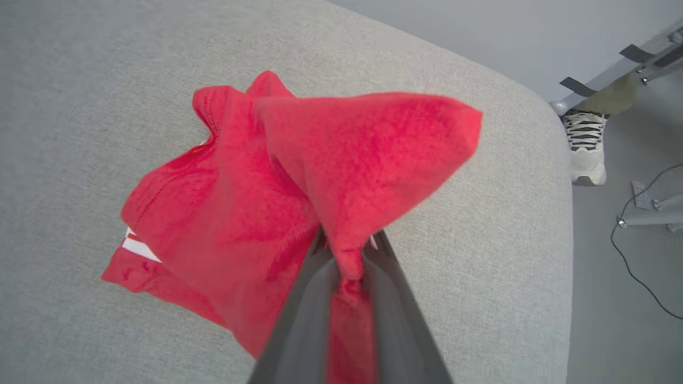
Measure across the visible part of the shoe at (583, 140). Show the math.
Real size: about 18.5 cm
Edges: (582, 185), (585, 111)
Size in the image = sqrt((585 - 582)^2 + (185 - 111)^2) = 74 px
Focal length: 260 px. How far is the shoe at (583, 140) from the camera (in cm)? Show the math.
Distance from the camera = focal length * real size / size in the image = 260 * 18.5 / 74 = 65.0 cm
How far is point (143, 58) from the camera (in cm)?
24.1
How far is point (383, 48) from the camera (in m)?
0.314
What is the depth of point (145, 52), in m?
0.244
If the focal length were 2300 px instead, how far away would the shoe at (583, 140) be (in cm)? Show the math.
Distance from the camera = focal length * real size / size in the image = 2300 * 18.5 / 74 = 575.0 cm
